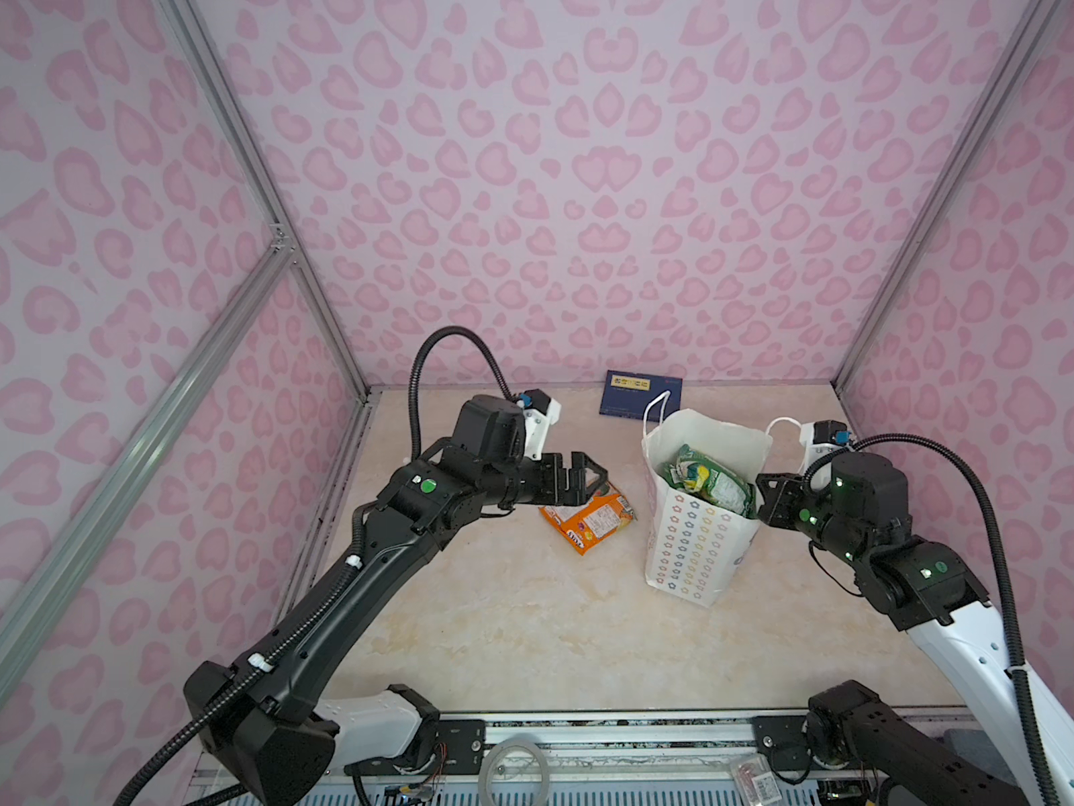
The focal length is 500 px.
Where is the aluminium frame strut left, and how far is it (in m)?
(277, 262), 0.882 m
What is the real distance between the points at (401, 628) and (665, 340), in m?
0.813
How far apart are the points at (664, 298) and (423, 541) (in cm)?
79.8
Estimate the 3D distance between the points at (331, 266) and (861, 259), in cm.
107.3
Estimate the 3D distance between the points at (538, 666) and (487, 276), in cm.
74.6
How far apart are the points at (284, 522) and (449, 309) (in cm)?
53.9
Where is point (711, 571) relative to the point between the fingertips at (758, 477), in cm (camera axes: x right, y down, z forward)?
-4.9, 15.6, 7.1
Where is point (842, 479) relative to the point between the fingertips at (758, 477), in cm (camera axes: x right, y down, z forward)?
1.3, -1.8, -20.4
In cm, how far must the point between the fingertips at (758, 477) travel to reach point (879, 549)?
22.6
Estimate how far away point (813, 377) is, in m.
1.268
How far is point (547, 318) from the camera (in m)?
1.119
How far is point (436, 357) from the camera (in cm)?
119.2
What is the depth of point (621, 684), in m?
0.804
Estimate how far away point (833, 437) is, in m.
0.617
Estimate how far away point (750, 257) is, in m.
1.018
